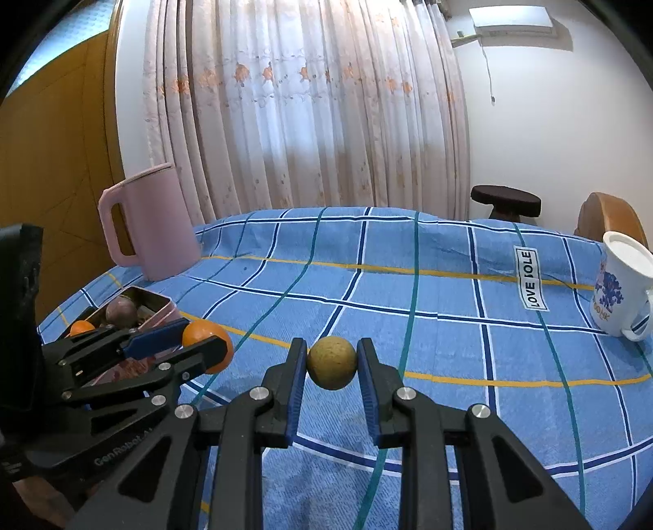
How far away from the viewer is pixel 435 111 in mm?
1499

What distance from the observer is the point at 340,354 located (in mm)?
113

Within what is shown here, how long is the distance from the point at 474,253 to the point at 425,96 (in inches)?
74.07

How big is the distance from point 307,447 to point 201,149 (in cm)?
112.4

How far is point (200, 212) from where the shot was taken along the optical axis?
36.87 inches

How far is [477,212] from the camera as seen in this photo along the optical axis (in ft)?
6.564

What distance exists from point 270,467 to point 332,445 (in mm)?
44

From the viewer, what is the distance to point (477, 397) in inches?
5.86

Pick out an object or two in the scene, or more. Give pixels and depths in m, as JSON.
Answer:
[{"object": "small round tan-brown fruit", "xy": [332, 364], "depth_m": 0.112}]

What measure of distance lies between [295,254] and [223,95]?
0.989 meters

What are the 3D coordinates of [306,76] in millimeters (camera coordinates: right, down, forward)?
(-116, -1037, 956)

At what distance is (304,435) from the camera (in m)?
0.149

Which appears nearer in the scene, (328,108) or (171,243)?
(171,243)

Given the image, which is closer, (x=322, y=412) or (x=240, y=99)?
(x=322, y=412)

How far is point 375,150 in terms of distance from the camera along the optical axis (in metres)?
1.316

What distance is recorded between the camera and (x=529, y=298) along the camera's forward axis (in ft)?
0.760

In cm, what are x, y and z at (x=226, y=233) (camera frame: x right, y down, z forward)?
(-21.1, -9.7, 47.6)

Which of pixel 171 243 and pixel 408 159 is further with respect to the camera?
pixel 408 159
